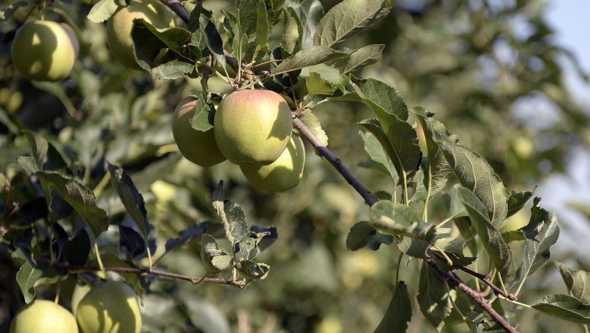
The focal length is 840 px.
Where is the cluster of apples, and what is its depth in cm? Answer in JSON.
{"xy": [245, 139], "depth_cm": 77.0}
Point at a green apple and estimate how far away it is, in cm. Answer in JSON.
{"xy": [252, 126], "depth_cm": 77.1}
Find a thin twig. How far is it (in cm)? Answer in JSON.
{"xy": [334, 161], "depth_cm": 80.9}
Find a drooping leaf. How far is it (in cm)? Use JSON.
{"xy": [489, 235], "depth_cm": 75.1}
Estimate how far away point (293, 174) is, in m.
0.87
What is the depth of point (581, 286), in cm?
83.5
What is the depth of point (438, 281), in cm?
85.5
